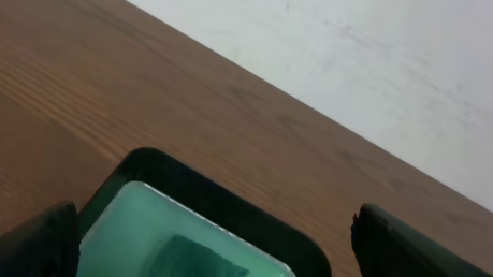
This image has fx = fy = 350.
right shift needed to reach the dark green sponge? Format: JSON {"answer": false}
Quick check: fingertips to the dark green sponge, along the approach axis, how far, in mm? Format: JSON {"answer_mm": 108}
